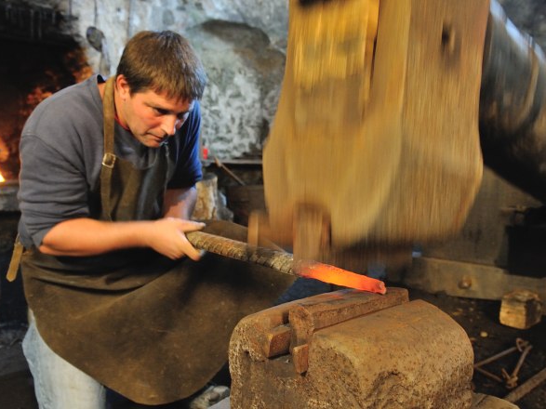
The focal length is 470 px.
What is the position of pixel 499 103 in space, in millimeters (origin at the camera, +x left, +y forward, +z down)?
(-537, 1098, -239)

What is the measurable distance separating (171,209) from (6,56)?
18.8ft

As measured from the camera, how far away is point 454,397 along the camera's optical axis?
48.7 inches

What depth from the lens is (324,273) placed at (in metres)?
1.20

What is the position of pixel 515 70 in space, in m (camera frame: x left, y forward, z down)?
(-0.56, 1.08, -0.31)

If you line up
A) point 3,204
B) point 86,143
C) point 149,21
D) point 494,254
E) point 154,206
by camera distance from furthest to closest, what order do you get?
point 149,21 > point 3,204 > point 494,254 > point 154,206 > point 86,143

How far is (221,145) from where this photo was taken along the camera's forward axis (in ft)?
28.4

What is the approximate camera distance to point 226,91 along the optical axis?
8.64 meters

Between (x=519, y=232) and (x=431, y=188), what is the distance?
2.67m

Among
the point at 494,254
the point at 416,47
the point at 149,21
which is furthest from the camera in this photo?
the point at 149,21

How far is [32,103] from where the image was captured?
6855mm

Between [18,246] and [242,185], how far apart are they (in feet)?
16.8

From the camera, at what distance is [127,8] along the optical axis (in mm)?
6320

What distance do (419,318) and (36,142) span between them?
1468 millimetres

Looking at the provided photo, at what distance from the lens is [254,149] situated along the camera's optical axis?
9.03m

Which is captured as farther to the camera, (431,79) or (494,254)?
(494,254)

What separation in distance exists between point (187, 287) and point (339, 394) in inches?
45.4

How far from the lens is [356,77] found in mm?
899

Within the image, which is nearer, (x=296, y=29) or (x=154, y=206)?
(x=296, y=29)

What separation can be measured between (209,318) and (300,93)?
1353mm

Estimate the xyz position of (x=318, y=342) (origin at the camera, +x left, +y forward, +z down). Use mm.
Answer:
(-109, 1115, 329)

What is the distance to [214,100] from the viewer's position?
8.50 metres

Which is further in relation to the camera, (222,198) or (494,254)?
(222,198)
